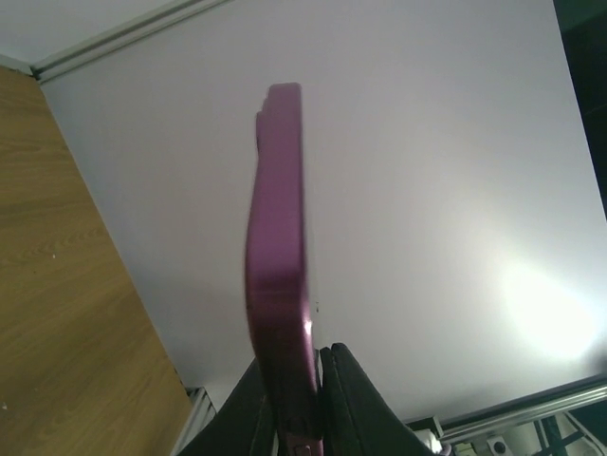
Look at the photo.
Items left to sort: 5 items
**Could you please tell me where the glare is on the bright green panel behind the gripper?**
The panel is whitish-grey; the glare is at right.

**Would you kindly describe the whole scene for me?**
The view is tilted, with a large whitish panel in a metal-like frame filling much of the background and a bright glare on its right side. A narrow purple item rises through the middle, with black gripper parts at the bottom. A brown wood-grain surface lies on the left.

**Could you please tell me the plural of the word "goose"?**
Geese

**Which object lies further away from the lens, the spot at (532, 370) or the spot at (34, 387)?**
The spot at (532, 370).

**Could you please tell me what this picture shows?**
A long, thin purple object stands upright near dark gripper fingers, in front of a plain pale panel with a wooden surface to the left.

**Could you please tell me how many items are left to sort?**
There are 5 items left to sort.

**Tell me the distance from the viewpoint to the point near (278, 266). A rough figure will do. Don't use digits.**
Five centimetres.

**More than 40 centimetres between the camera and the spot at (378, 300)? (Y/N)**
Y.

